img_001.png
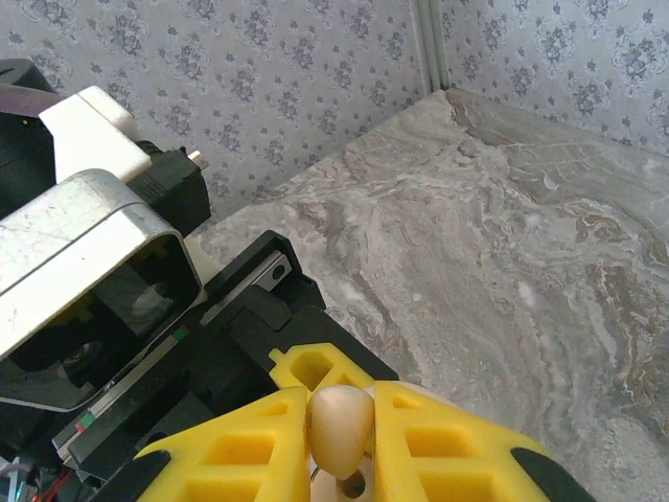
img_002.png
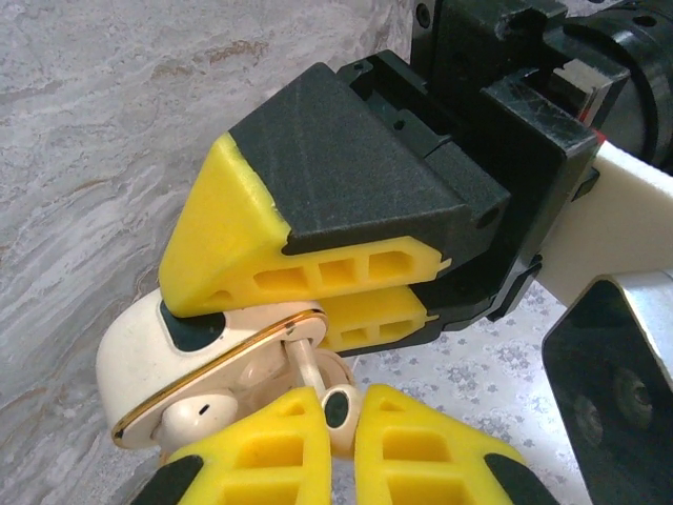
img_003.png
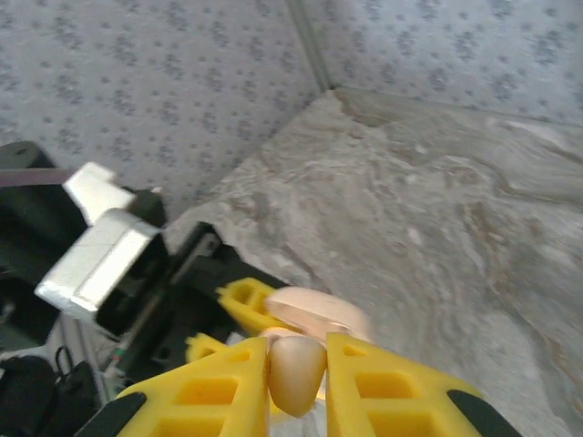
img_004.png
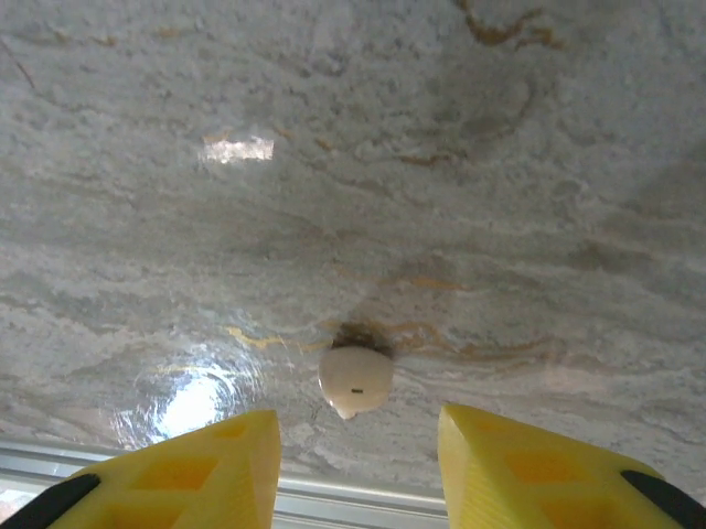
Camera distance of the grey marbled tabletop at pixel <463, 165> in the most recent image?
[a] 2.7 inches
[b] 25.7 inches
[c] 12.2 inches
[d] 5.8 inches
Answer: a
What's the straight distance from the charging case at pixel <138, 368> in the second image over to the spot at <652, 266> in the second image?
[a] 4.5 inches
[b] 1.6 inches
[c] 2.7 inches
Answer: a
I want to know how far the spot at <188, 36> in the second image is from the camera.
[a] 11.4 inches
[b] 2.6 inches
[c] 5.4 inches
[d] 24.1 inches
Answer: a
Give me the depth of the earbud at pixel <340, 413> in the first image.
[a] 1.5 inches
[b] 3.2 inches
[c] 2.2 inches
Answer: b
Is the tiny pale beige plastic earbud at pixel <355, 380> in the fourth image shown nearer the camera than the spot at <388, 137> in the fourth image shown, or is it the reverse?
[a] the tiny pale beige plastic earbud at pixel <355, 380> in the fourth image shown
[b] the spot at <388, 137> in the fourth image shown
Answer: b
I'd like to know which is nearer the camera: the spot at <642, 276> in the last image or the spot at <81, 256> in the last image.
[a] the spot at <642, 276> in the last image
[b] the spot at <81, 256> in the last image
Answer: a
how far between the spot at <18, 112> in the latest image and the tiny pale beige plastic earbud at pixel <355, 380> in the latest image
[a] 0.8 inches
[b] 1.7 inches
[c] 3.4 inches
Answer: c
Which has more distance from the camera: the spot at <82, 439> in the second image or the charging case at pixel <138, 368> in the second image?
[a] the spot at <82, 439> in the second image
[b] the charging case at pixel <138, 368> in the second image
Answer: a
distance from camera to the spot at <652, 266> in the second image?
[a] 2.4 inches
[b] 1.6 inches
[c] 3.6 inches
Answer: c
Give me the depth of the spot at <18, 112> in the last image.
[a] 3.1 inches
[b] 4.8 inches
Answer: a
